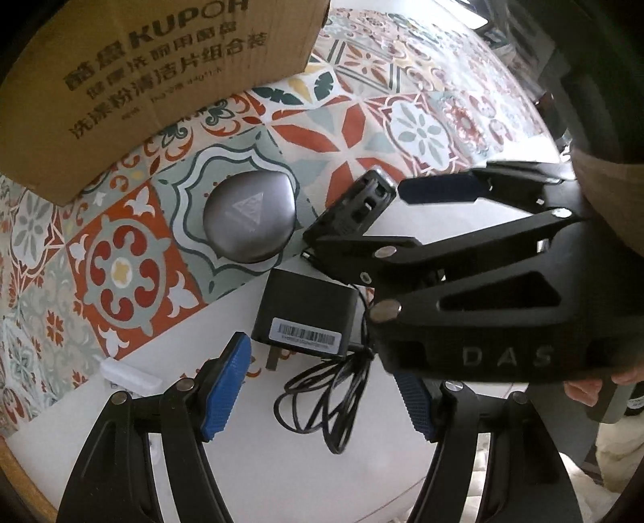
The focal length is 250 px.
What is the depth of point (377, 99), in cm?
18.8
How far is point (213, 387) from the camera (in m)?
0.070
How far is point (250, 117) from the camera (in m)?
0.157
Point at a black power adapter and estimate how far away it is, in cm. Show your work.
Pixel: (307, 315)
Opposite edges: (260, 303), (352, 326)
Size in pixels = sqrt((352 - 260)^2 + (326 - 303)^2) = 95 px
Actual size: about 5.2 cm
Distance from the camera = focal length * actual size / size in pixels = 250 * 5.2 / 95 = 13.7 cm
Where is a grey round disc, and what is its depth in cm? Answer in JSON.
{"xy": [249, 211], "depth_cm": 12.7}
